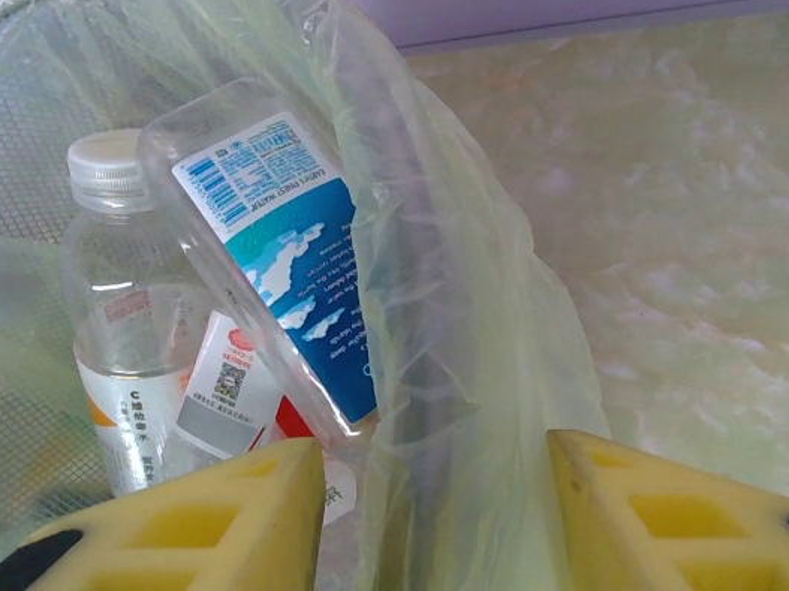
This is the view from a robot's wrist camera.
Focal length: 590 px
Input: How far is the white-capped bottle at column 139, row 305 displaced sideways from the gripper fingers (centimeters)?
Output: left 11.4
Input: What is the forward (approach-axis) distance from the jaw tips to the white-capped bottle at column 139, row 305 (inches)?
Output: 5.0
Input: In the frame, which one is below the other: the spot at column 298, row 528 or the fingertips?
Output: the spot at column 298, row 528
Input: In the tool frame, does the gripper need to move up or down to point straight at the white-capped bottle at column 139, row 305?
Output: down
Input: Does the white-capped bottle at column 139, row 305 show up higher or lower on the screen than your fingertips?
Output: higher
